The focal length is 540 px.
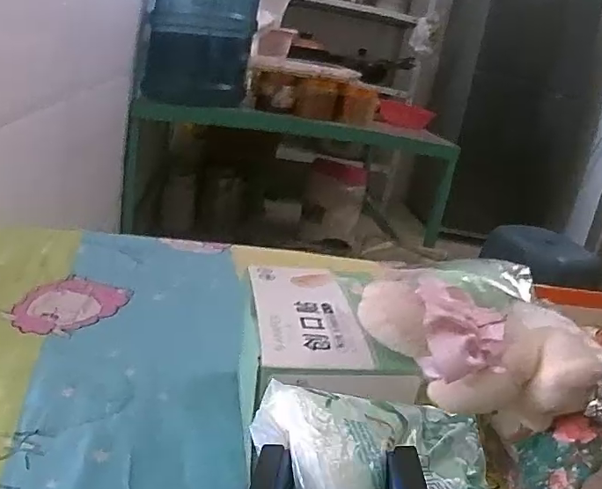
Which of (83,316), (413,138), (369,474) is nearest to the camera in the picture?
(369,474)

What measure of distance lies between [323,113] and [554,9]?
4.905 feet

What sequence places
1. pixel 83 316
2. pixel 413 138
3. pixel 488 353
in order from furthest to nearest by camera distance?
pixel 413 138 > pixel 83 316 > pixel 488 353

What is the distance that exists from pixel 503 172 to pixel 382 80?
704mm

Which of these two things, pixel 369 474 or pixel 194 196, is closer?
pixel 369 474

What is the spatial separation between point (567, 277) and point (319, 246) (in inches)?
32.62

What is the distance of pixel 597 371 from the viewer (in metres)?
0.18

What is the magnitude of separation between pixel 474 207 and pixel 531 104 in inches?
21.93

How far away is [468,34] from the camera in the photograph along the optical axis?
2260 mm

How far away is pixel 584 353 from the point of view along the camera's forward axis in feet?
0.62

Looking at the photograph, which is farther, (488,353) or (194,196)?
(194,196)

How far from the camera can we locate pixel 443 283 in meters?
0.22

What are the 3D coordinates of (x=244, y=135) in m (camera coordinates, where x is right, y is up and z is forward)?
(-0.222, 0.428, 2.081)

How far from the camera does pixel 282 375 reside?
194 mm

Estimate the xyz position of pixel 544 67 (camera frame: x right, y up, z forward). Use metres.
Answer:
(1.074, 0.837, 2.199)

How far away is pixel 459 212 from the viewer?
7.971 feet

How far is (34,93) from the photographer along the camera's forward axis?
56.3cm

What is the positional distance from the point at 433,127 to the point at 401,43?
0.44 metres

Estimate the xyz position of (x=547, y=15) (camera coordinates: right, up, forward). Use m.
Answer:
(1.062, 1.061, 2.094)

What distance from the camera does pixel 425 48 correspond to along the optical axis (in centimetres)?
222.9

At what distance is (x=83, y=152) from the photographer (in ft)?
2.78

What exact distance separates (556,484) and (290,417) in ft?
0.50

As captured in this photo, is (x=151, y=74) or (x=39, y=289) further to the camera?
(x=151, y=74)
